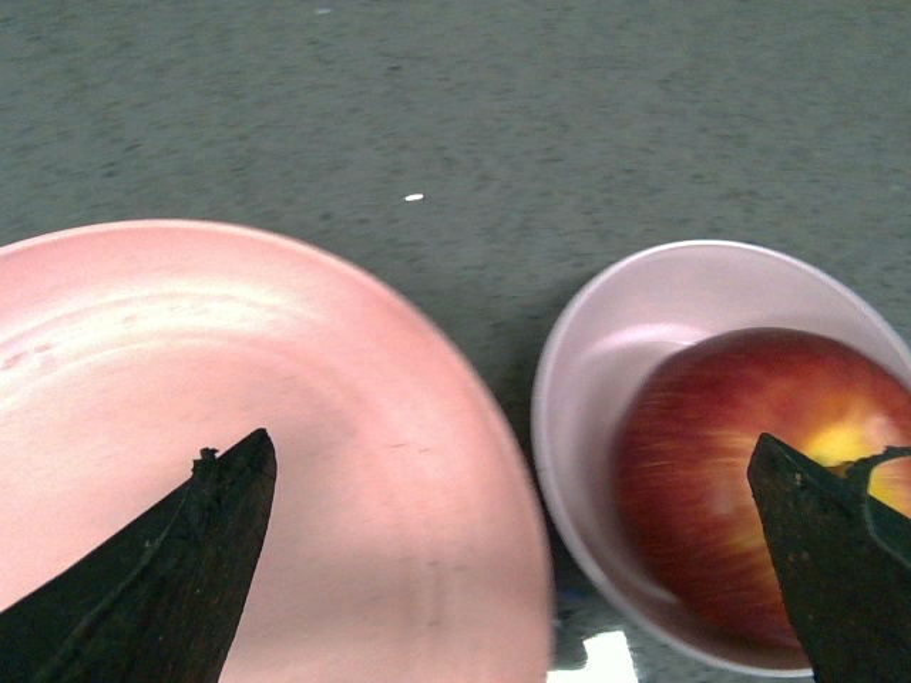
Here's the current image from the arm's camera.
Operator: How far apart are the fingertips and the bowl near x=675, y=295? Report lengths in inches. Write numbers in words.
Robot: Five inches
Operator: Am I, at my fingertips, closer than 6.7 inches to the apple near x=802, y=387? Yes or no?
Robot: Yes
